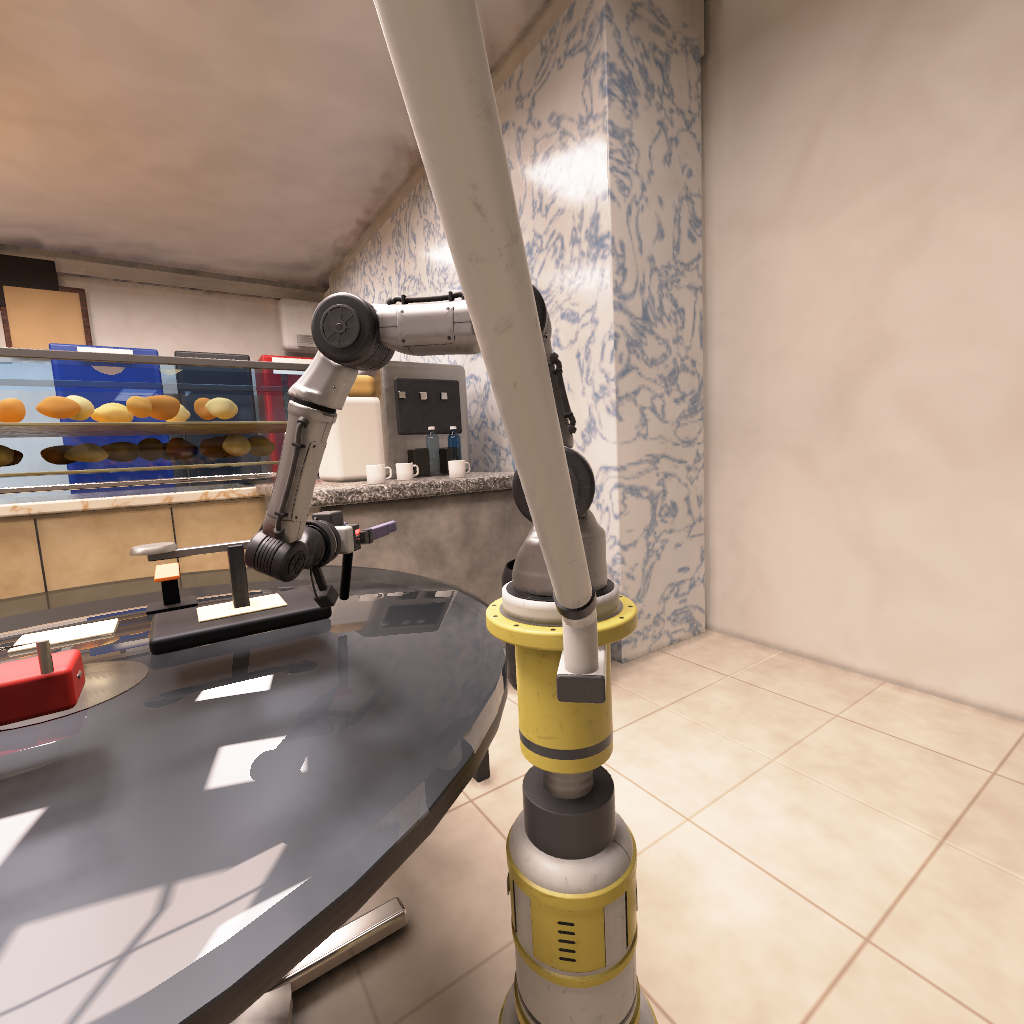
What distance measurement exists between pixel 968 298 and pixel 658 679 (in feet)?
6.212

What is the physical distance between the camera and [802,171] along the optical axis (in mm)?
2235

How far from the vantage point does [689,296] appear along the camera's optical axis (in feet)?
8.477

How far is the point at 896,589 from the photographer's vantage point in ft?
6.912

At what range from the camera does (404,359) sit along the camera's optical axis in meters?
4.286

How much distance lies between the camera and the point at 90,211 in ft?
14.070

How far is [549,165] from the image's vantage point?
2.539m

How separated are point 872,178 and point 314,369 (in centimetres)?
251.1

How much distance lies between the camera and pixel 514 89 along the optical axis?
270.4 centimetres

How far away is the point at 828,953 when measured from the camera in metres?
1.040

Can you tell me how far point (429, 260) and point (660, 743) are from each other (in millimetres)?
3495

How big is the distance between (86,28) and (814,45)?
11.444ft

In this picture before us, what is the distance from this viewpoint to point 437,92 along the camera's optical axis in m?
0.167

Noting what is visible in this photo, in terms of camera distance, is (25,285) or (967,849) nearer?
(967,849)

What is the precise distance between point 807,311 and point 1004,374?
77.2 cm

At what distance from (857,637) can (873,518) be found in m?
0.543

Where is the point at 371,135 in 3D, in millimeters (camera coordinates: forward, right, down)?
(3480, -973, -2607)

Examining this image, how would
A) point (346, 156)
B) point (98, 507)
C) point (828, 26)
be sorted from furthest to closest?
point (346, 156)
point (98, 507)
point (828, 26)

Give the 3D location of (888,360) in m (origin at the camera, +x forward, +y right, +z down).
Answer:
(2.046, 1.532, -0.617)

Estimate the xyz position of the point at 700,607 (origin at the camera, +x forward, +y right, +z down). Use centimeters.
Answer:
(280.9, 105.3, 53.4)

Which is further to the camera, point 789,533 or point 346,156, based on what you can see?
point 346,156

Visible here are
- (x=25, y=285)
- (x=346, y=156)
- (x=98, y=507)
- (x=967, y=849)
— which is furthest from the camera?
(x=25, y=285)

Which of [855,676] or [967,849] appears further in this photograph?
[855,676]
